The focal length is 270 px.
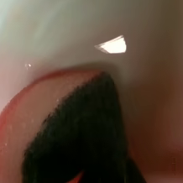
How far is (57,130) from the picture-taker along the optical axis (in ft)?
0.351

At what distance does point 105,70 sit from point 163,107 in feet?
0.082

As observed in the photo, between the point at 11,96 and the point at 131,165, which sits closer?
the point at 131,165

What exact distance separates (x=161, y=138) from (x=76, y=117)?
1.29 inches

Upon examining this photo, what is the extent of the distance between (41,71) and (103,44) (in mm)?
27

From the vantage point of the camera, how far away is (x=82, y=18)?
99 mm

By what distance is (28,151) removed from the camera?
0.368 feet

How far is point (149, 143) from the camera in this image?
103 millimetres

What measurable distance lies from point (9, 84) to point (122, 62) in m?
0.046

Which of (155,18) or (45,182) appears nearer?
(155,18)

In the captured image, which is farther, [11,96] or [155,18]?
[11,96]

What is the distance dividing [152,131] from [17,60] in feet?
0.194

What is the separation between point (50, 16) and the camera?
10.2cm

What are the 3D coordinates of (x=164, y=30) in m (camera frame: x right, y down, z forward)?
(0.025, -0.021, 0.092)

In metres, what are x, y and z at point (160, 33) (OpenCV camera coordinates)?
(0.024, -0.020, 0.093)

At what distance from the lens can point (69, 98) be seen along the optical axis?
4.02 inches

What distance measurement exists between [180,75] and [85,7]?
4.2 centimetres

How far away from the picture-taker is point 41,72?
10.8 centimetres

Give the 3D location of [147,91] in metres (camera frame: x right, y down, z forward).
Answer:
(0.021, 0.000, 0.099)

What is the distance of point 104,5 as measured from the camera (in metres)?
0.095

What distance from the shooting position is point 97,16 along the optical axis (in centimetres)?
9.7
